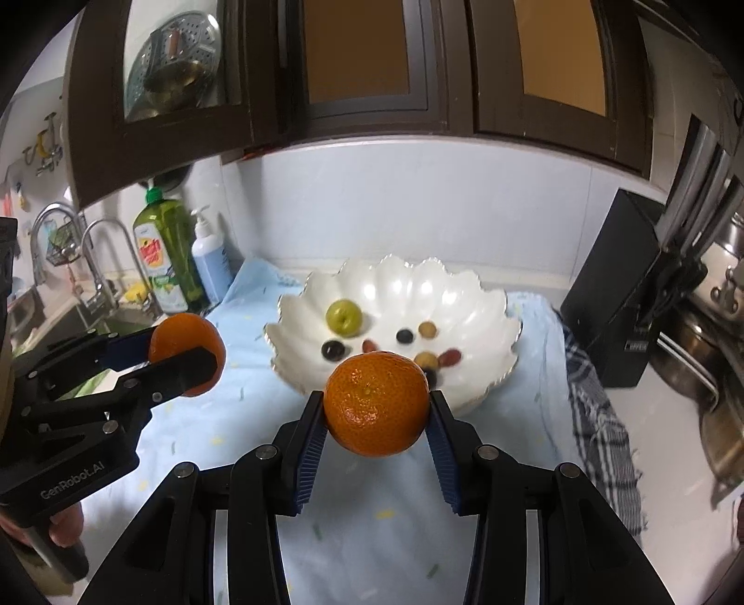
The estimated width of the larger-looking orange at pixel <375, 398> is 4.0 cm.
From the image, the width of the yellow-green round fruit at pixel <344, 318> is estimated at 4.7 cm.
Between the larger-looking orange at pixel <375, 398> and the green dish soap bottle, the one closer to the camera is the larger-looking orange.
